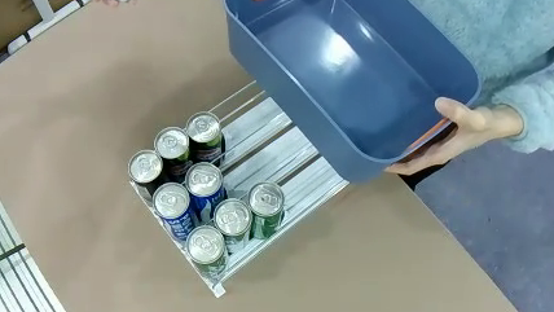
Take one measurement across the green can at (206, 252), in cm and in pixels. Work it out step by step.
Physical size ≈ 4.8 cm
Endpoints: (193, 261), (224, 242)
Size in the image = sqrt((224 - 193)^2 + (261 - 242)^2) = 36 px
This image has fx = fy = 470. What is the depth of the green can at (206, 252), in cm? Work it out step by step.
Distance from the camera = focal length * physical size / size in the image = 470 * 4.8 / 36 = 62.7 cm
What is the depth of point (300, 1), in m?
0.614
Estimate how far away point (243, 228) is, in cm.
62.0
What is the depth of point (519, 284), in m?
1.721
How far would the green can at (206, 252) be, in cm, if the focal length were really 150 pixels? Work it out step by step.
Distance from the camera = focal length * physical size / size in the image = 150 * 4.8 / 36 = 20.0 cm
